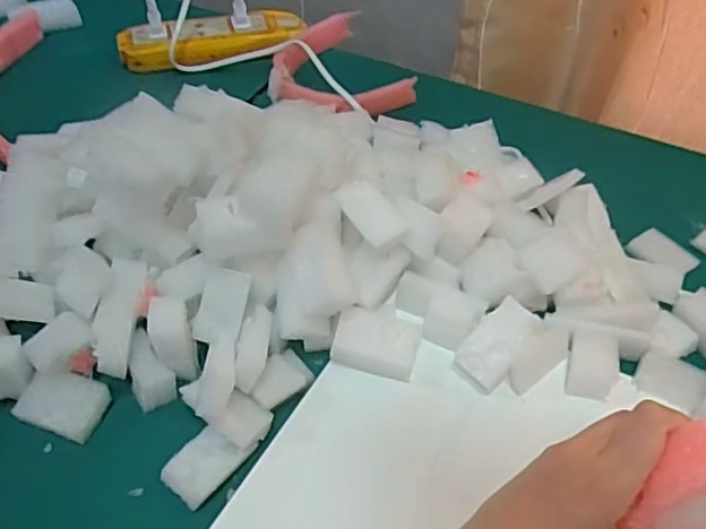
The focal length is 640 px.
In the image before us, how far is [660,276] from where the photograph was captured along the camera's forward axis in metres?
0.471

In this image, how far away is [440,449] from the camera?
1.192 ft

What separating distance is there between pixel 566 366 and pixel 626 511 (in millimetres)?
148

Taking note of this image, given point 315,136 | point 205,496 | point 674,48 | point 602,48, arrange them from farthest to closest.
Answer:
1. point 602,48
2. point 674,48
3. point 315,136
4. point 205,496

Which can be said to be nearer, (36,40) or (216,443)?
(216,443)

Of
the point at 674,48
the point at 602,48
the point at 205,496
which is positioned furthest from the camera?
the point at 602,48

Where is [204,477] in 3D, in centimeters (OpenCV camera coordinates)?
(-8.2, 11.8, 34.8)

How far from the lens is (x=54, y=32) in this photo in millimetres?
671

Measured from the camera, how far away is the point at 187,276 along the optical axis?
399 millimetres

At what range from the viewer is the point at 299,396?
1.283 feet

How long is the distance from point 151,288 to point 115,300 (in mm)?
21

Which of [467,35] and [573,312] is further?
[467,35]

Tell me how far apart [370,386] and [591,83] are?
44.5cm

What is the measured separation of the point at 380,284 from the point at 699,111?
343 millimetres

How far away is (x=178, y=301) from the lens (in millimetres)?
385

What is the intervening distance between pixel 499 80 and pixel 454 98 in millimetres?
72

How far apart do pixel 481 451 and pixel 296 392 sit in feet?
0.375

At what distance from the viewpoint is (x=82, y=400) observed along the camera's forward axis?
38.2 centimetres

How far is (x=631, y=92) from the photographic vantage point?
57.9cm

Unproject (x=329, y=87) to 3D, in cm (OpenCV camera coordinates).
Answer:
(-2.2, -16.3, 60.4)

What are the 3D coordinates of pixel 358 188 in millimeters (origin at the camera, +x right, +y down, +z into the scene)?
(3, -50, 428)

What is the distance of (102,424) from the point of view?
1.251ft

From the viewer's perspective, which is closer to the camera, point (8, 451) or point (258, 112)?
point (8, 451)
